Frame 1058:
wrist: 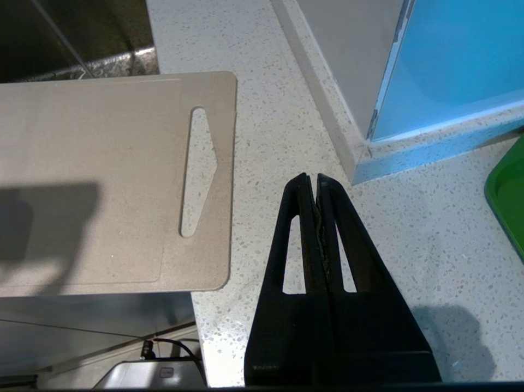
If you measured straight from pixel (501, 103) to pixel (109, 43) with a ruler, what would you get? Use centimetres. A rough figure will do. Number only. 76
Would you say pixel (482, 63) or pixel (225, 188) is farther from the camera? pixel (225, 188)
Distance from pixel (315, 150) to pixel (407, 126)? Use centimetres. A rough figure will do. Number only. 10
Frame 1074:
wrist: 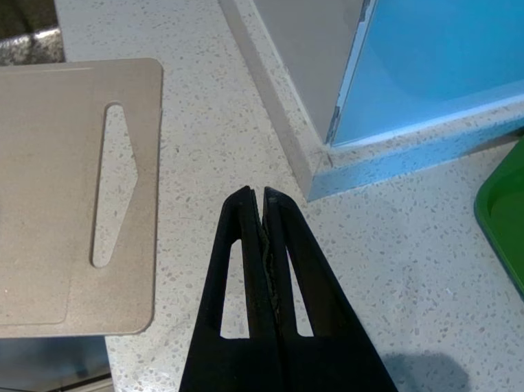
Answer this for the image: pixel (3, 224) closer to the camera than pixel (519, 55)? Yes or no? No.
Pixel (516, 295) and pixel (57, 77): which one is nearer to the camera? pixel (516, 295)
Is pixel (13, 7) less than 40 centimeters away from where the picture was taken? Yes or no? No.
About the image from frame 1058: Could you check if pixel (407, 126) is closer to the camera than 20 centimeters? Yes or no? No.
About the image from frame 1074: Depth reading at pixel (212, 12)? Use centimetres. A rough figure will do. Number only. 47
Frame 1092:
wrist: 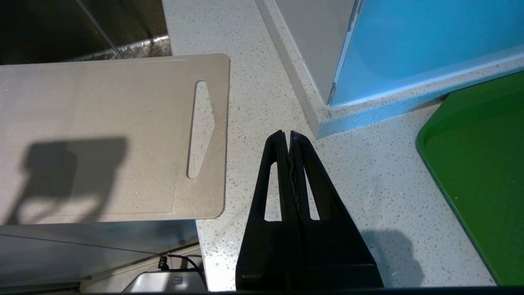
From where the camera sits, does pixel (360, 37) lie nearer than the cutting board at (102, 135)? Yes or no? Yes.
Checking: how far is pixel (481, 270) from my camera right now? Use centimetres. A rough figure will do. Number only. 27
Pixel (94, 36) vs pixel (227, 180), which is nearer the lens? pixel (227, 180)
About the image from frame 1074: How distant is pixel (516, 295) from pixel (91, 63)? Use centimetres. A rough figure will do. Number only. 41
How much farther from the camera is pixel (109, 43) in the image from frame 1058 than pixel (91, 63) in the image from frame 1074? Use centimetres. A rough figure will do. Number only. 35
